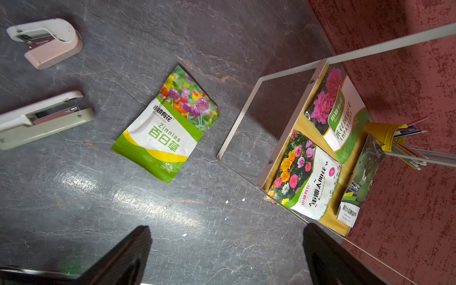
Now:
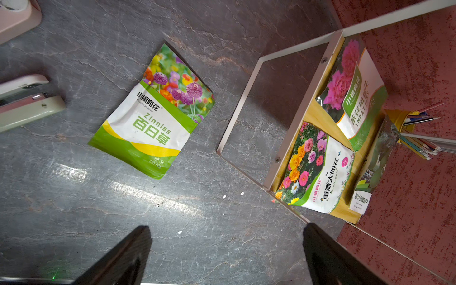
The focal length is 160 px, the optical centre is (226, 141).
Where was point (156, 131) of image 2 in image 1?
[168, 139]
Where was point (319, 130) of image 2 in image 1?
[308, 139]
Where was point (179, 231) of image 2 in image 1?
[184, 234]
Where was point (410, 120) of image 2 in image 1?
[400, 132]
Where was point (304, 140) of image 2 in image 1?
[294, 146]
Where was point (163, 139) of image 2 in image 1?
[173, 146]
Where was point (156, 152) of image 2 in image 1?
[167, 158]
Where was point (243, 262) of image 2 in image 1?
[244, 269]
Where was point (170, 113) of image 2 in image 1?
[180, 124]
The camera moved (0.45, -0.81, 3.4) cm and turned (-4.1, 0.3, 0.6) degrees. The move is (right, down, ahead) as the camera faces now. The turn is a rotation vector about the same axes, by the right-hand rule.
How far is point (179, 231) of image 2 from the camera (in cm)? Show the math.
Match in image 1: (184, 234)
Lens distortion: small, but non-square pixels can throw off triangulation
Depth by eye ≈ 33.4 cm
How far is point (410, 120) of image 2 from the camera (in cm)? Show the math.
Match in image 1: (400, 132)
Lens distortion: small
Without the rotation = (400, 132) rotated by (4.1, -0.3, -0.6) degrees = (399, 119)
Parallax in x = 399 - 410 = -11 px
Pixels from centre = 399 - 226 = 173 px
Depth = (focal length × move right - pixels from centre × move ahead) / parallax = (160 × 0.45 - 173 × 3.4) / (-11) = (72 - 588.2) / (-11) = -516.2 / (-11) = 46.9 cm
